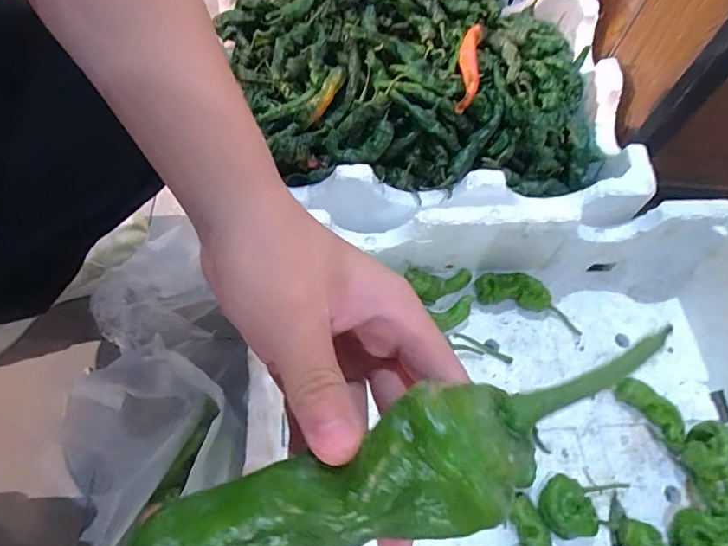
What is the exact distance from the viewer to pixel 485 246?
2.047ft

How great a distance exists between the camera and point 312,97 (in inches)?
24.78

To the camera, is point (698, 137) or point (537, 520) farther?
point (698, 137)

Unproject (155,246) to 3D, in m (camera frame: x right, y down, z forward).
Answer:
(-0.269, -0.035, 0.629)

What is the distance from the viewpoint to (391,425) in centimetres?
15.7

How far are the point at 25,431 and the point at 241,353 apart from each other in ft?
0.833

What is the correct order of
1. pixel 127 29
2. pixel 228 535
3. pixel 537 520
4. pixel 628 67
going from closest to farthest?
pixel 228 535
pixel 127 29
pixel 537 520
pixel 628 67

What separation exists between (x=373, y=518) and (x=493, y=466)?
4.1 cm

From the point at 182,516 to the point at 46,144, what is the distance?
1.158ft

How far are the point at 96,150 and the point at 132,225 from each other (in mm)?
294

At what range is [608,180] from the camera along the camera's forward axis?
60.3 cm

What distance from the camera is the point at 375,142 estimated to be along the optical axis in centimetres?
60.9

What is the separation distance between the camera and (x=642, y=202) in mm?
607

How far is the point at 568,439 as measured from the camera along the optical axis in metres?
0.605

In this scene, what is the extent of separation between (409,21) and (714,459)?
0.649 m

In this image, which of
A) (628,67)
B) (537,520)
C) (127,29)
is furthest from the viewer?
(628,67)

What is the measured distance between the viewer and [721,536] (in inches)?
20.71

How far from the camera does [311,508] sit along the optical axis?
16.1 cm

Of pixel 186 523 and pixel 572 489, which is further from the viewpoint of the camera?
pixel 572 489

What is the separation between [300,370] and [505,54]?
61.3 centimetres

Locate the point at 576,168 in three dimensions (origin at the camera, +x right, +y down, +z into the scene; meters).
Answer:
(0.288, -0.142, 0.665)

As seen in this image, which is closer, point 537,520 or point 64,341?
point 537,520

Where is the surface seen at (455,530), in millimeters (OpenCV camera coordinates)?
(29, 80, 155)
